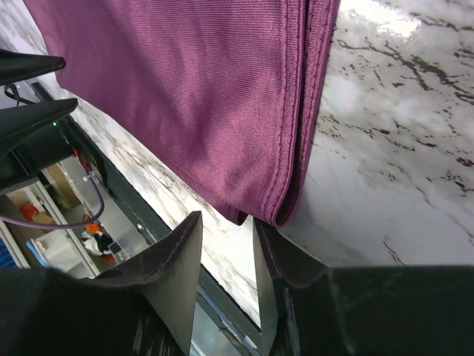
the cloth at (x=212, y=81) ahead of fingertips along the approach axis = 2.1 centimetres
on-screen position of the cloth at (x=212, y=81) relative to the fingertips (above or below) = above
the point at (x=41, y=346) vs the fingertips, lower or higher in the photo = lower
